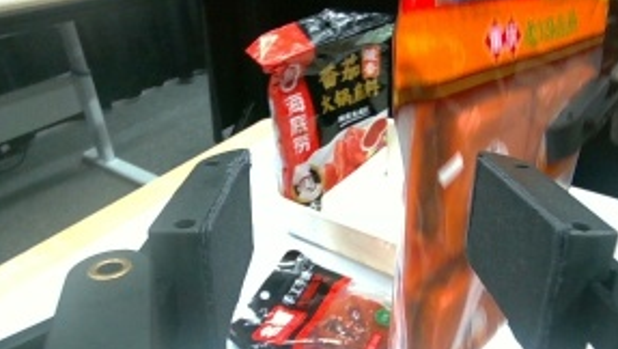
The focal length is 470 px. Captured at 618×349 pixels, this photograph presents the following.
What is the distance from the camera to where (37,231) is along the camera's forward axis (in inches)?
64.19

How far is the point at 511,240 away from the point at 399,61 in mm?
71

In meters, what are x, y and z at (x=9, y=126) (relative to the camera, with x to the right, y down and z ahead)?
(-1.034, -0.165, 1.682)

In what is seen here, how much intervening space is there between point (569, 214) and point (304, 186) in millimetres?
394

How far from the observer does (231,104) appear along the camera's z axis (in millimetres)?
1685

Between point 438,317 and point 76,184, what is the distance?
1.95m

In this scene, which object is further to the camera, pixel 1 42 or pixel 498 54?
pixel 1 42

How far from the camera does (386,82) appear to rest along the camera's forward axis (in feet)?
1.61

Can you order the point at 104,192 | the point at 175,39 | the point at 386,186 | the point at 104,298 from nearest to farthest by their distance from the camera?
the point at 104,298 < the point at 386,186 < the point at 104,192 < the point at 175,39

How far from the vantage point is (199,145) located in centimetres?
212.3

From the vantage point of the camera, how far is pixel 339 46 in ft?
1.42

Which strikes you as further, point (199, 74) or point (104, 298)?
point (199, 74)

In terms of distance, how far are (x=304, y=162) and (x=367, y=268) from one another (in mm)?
119

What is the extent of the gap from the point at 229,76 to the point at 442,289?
5.019ft

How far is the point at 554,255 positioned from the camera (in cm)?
7.1

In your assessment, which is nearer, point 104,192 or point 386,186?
point 386,186

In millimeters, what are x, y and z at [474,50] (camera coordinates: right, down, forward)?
(56, -41, 157)

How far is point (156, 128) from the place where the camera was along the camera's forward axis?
90.21 inches

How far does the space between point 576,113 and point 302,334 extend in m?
0.25

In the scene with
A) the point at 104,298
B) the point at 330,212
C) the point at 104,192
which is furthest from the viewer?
the point at 104,192

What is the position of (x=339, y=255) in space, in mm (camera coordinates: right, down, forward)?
(31, 81, 461)

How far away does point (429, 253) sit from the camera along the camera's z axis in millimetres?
173

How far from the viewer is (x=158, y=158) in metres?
2.04
